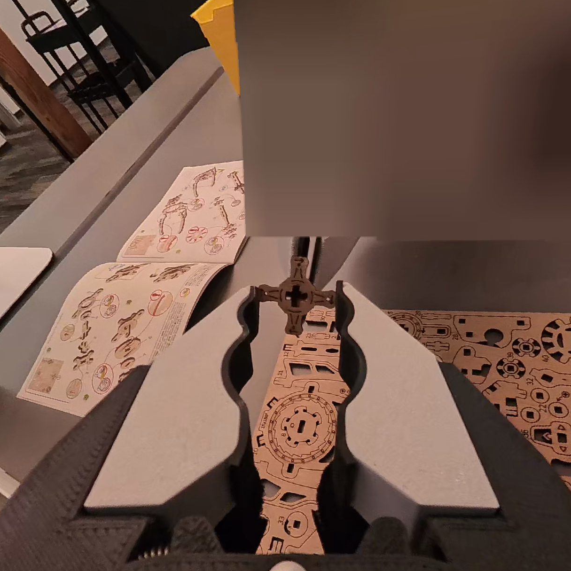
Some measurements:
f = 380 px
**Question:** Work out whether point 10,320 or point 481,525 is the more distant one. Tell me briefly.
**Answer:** Between point 10,320 and point 481,525, the greater distance from the camera belongs to point 10,320.

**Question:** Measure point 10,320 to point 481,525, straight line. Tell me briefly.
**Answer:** The 3D distance between point 10,320 and point 481,525 comes to 0.446m.

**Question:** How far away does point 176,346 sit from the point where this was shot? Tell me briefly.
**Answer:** Measured from the camera, point 176,346 is 0.101m away.

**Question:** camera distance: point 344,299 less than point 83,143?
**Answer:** Yes

